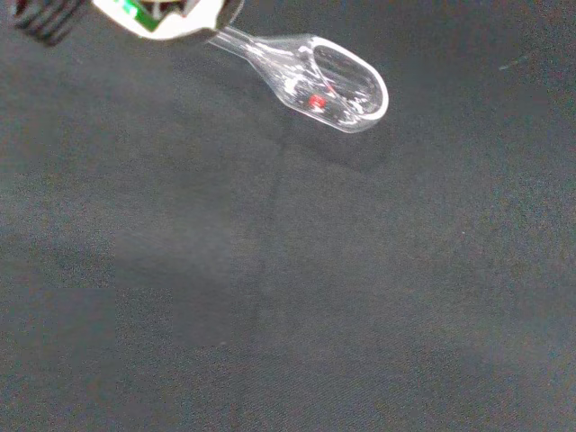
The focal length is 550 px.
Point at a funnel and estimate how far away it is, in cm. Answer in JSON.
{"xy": [320, 80], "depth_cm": 28.2}
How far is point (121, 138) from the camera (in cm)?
25.2
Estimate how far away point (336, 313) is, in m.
0.237
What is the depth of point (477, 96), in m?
0.322
